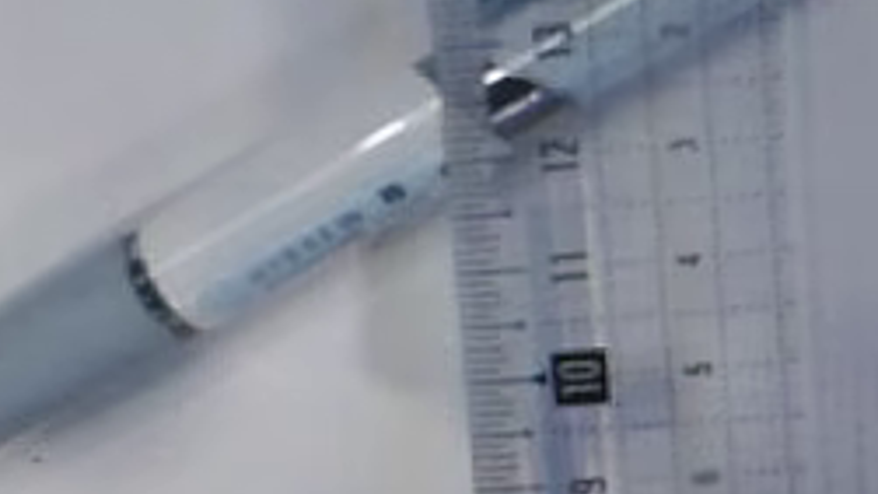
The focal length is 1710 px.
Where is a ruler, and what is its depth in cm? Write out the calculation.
Location: (631, 268)
Edges: (472, 427), (810, 400)
Span in the image = √((810 - 472)² + (427 - 400)²) = 339 px
Actual span ≈ 3.2 cm
Distance from the camera = focal length × actual span / span in the image = 1710 × 3.2 / 339 = 16.1 cm
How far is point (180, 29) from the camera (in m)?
0.161
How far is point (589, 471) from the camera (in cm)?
16.5
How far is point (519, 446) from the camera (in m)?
0.165
